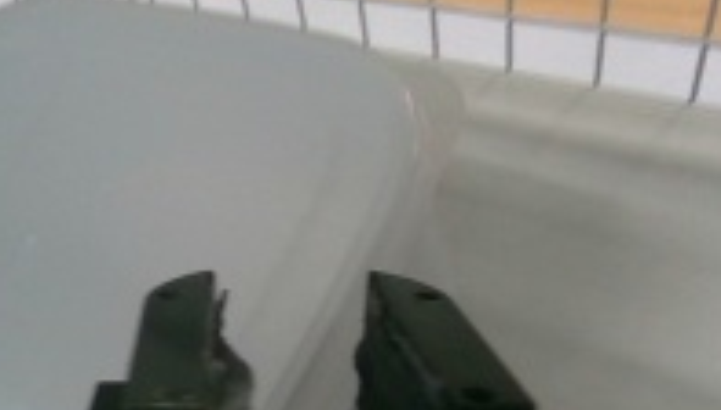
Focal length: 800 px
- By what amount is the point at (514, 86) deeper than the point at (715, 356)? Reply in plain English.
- The additional distance from the camera to the point at (514, 86), beyond the point at (715, 356), is 7.4 cm.
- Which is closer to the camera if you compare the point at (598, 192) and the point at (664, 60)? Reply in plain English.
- Between the point at (598, 192) and the point at (664, 60), the lens is nearest to the point at (598, 192).
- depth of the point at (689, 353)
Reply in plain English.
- The depth at the point at (689, 353) is 18.0 cm.
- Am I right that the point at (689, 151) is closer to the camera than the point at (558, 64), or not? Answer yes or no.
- yes
